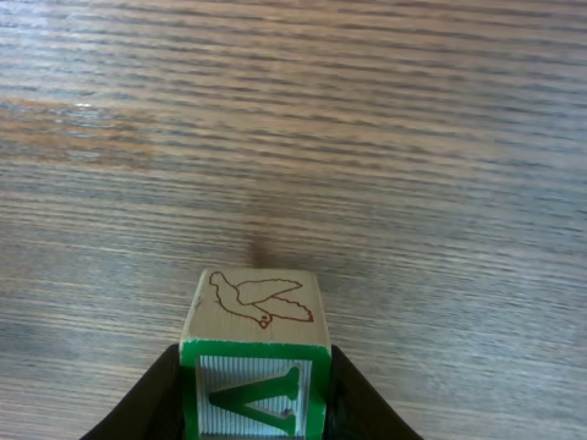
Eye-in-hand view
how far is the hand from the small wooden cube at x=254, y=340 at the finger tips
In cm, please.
1.9 centimetres
